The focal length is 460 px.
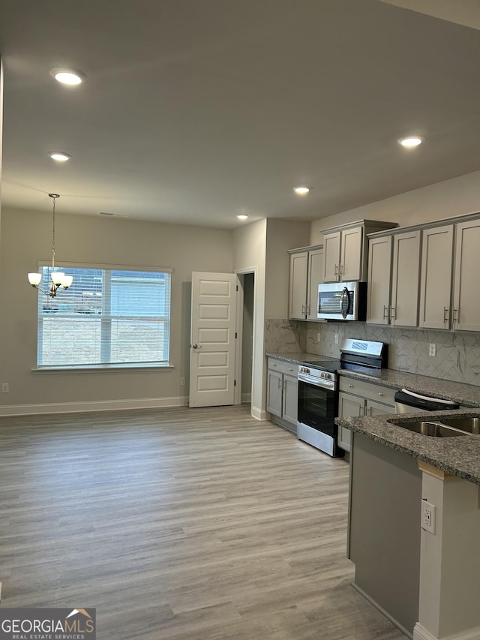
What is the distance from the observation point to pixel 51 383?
6.33m

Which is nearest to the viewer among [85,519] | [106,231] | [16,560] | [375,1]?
[375,1]

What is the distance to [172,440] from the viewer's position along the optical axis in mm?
5188

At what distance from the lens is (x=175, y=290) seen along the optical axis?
7039 mm

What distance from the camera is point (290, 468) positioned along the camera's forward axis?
439 cm

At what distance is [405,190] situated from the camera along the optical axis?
4.62 metres

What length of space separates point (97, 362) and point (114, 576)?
4356mm

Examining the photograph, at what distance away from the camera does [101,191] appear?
505 centimetres

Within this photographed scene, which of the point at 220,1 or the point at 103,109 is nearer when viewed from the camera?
the point at 220,1

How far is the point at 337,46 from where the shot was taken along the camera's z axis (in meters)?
2.11

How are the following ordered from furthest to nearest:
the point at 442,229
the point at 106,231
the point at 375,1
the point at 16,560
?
the point at 106,231 > the point at 442,229 > the point at 16,560 > the point at 375,1

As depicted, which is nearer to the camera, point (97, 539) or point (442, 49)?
point (442, 49)

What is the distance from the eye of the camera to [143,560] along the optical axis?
9.00ft

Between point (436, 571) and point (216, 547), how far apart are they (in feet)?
4.80

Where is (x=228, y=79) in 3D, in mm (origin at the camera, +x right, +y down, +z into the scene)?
(-63, -1291, 2467)

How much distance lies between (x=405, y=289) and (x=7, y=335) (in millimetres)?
5038

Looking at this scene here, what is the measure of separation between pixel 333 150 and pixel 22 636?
351cm

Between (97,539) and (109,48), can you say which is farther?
(97,539)

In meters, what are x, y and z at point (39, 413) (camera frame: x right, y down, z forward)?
(-2.74, 1.28, 6.26)

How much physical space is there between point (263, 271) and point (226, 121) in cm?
332

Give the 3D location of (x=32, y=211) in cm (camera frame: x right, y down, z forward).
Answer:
(-280, -146, 620)

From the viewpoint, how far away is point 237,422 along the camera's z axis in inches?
241

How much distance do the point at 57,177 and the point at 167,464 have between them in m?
3.02
